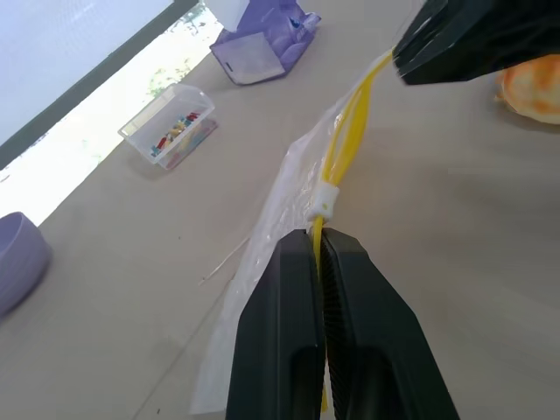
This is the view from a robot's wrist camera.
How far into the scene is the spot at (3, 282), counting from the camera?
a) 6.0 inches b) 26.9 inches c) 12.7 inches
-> c) 12.7 inches
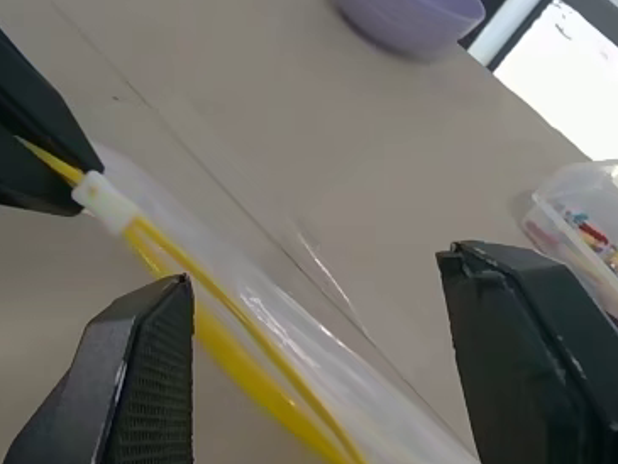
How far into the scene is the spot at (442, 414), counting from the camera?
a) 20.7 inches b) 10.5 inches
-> b) 10.5 inches
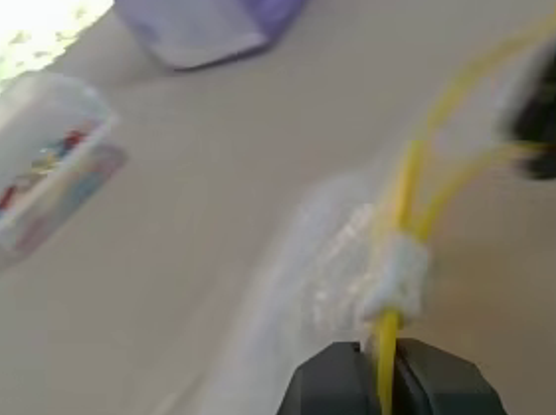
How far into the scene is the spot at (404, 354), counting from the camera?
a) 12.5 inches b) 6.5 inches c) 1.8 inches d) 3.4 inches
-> d) 3.4 inches
